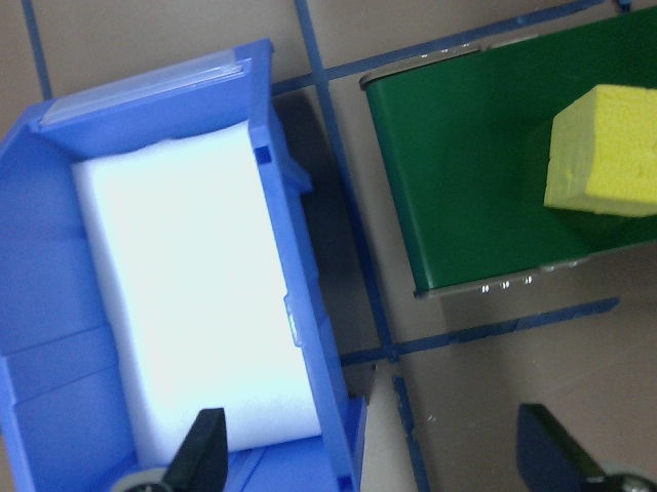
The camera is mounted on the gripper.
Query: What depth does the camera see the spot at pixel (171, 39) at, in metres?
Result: Around 0.407 meters
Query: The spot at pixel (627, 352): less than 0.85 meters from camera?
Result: Yes
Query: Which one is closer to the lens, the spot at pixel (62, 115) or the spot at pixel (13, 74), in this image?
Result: The spot at pixel (62, 115)
